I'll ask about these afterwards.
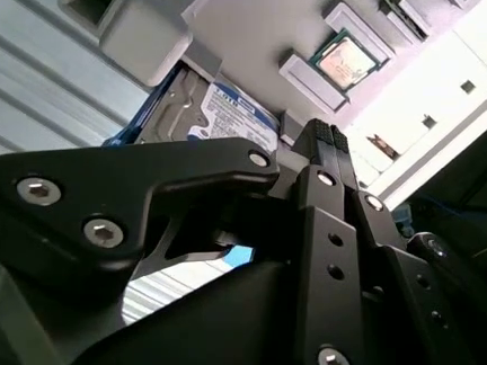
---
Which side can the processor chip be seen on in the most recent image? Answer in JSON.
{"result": "right"}
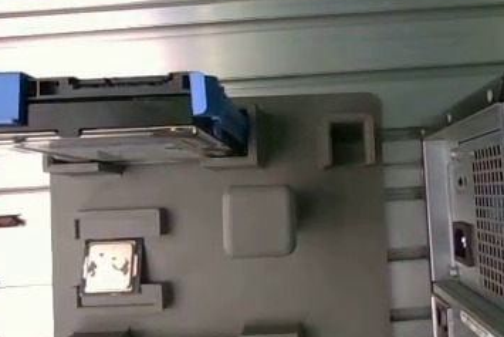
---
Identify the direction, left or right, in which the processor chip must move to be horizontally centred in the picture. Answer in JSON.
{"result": "right"}
